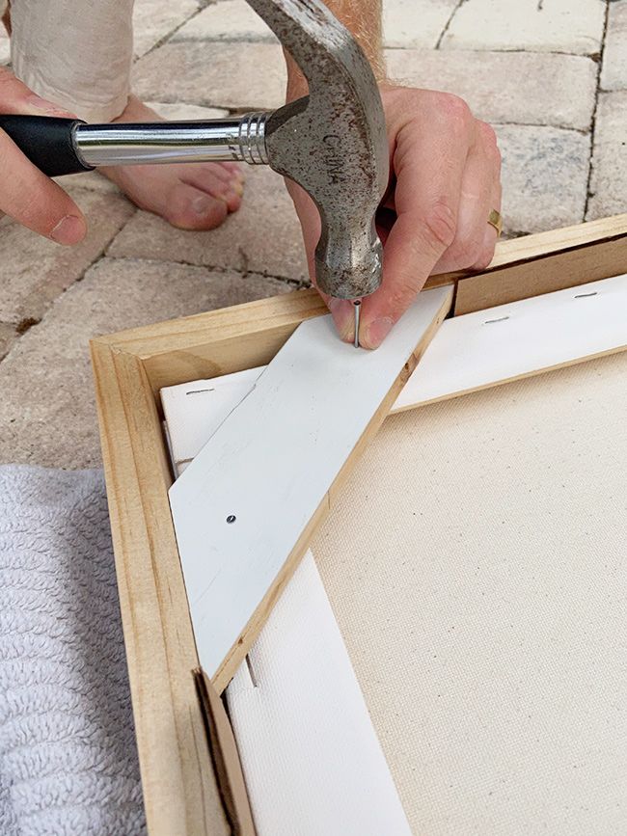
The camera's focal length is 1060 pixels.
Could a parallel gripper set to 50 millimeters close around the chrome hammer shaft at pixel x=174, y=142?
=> Yes.
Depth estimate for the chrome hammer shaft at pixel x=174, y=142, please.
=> The chrome hammer shaft at pixel x=174, y=142 sits about 614 millimeters away.
